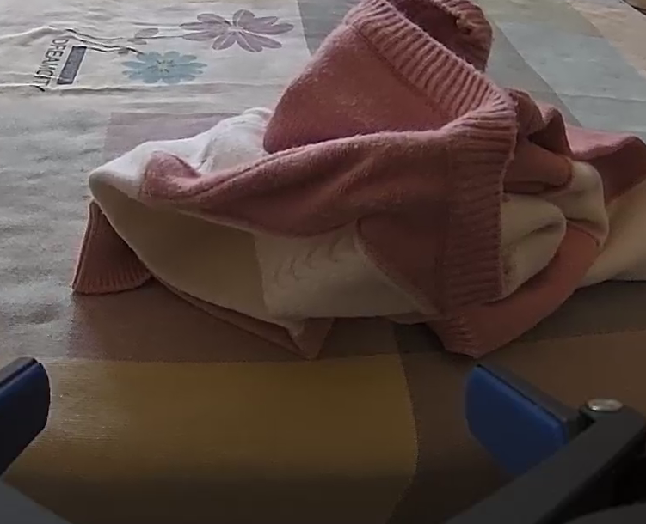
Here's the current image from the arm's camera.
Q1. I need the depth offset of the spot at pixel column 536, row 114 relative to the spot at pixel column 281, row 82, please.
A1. -0.219 metres

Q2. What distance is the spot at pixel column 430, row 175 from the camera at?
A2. 0.228 metres

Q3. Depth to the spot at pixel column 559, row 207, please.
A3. 0.375 metres

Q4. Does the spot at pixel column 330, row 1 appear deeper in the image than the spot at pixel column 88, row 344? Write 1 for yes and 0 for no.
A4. 1

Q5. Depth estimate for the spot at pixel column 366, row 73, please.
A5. 0.289 metres

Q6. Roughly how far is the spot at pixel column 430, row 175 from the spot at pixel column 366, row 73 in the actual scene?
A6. 0.085 metres

